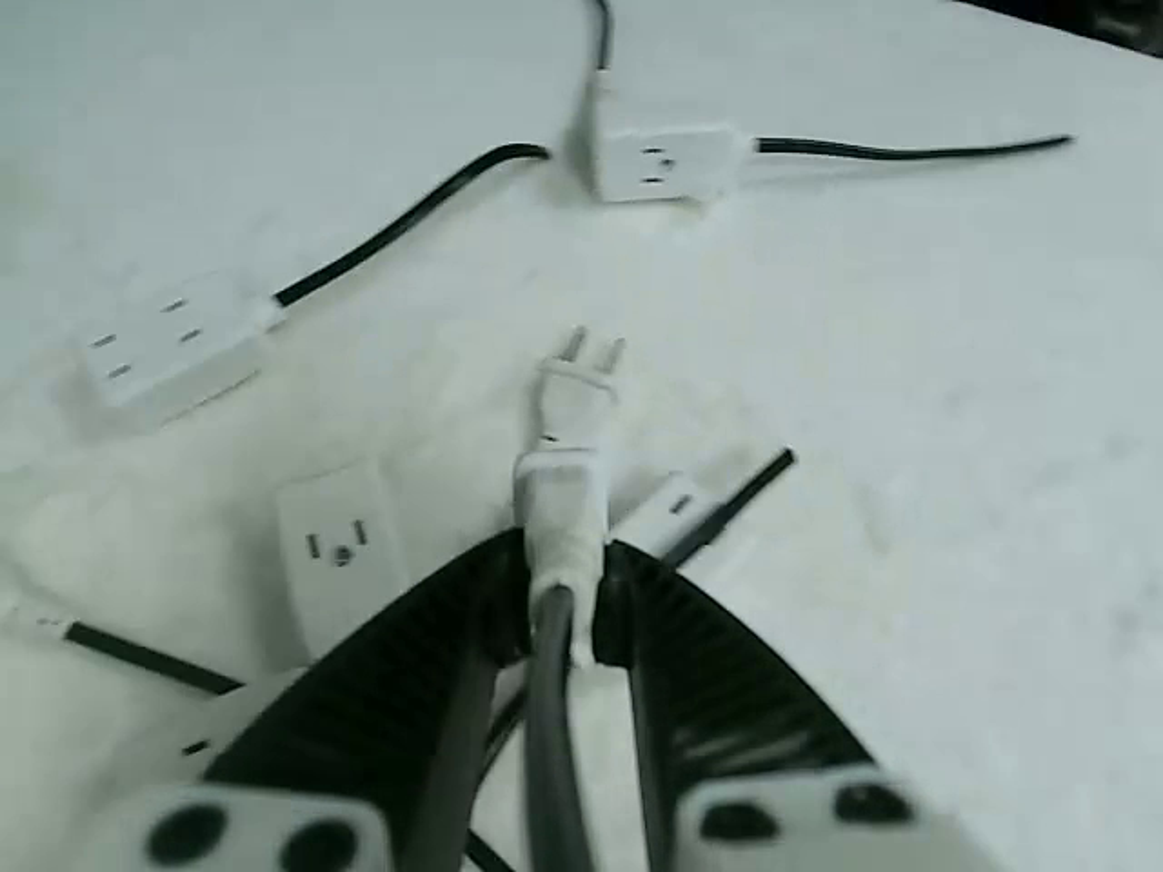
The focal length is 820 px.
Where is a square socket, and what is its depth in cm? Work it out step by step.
Pixel: (337, 535)
Opposite edges: (285, 572), (396, 545)
Size in pixels = sqrt((396 - 285)^2 + (572 - 545)^2) = 114 px
Actual size ≈ 2.8 cm
Distance from the camera = focal length * actual size / size in pixels = 820 * 2.8 / 114 = 20.1 cm
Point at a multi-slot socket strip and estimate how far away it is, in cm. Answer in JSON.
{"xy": [173, 335], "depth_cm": 25.1}
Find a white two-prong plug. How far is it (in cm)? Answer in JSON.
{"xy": [567, 409], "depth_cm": 25.0}
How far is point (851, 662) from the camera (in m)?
0.214
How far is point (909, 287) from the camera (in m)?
0.278
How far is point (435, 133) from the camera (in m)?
0.322
